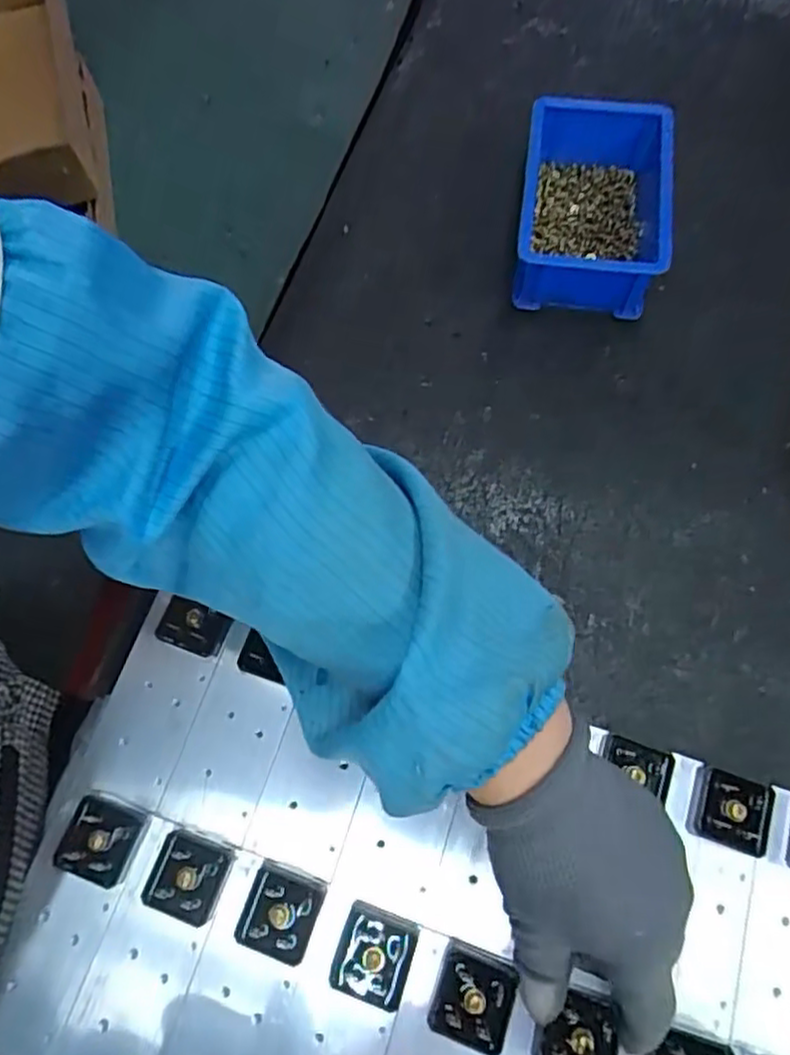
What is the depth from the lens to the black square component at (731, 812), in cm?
33.5
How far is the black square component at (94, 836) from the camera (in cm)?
33.5
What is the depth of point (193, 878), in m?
0.33
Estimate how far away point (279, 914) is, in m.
0.32
